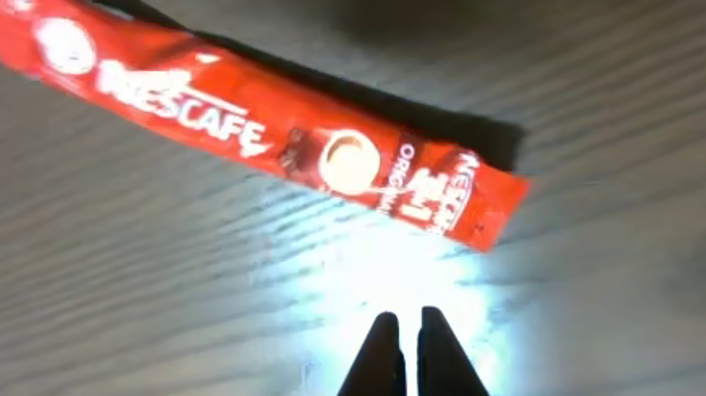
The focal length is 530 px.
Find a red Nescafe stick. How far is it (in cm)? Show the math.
Position in the image: (243, 125)
Endpoints: (221, 154), (258, 66)
Size in pixels = √((258 - 221)² + (154 - 66)²) = 95 px
True size ≈ 2.8 cm
Distance = focal length · true size / size in pixels = 530 · 2.8 / 95 = 15.6 cm
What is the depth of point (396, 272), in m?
0.17
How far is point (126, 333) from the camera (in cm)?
18.3
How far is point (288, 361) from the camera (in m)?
0.19
